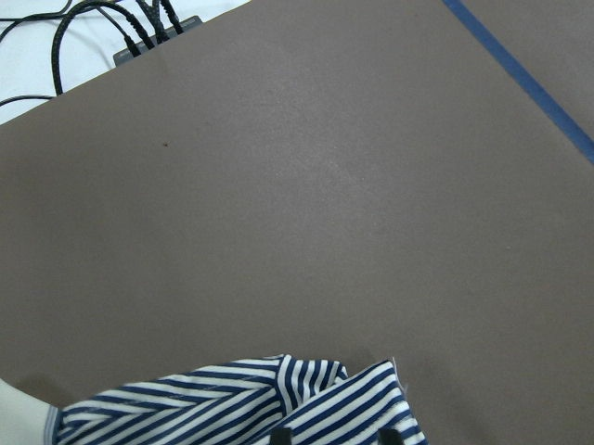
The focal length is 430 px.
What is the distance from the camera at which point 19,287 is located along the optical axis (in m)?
0.247

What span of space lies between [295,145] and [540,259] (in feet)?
0.495

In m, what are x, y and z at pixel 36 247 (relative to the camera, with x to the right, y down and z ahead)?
(-0.156, 0.016, 0.256)

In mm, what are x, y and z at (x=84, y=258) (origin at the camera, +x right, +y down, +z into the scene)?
(-125, 22, 251)

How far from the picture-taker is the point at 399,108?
0.878 ft

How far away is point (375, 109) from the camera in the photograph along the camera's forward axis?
269 mm

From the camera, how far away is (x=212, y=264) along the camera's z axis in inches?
9.52

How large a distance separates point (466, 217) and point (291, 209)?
9.8 centimetres

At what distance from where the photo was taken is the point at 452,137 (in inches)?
10.10

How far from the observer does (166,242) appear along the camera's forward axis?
0.819 ft

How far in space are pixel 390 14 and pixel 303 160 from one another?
0.126m

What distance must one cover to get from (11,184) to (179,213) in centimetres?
11.6

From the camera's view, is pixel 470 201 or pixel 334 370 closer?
pixel 334 370

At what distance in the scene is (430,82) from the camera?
0.891 ft

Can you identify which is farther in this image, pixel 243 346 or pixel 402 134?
pixel 402 134

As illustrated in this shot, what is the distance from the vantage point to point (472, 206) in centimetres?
24.0

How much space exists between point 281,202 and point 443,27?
163mm

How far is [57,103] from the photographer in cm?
29.5

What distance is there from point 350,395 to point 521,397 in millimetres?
83

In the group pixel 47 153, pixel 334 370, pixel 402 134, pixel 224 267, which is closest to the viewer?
pixel 334 370

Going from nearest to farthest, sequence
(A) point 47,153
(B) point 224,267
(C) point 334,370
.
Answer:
(C) point 334,370
(B) point 224,267
(A) point 47,153

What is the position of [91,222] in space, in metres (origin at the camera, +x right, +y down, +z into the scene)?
(-0.125, 0.001, 0.259)

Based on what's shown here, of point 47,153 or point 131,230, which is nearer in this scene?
point 131,230
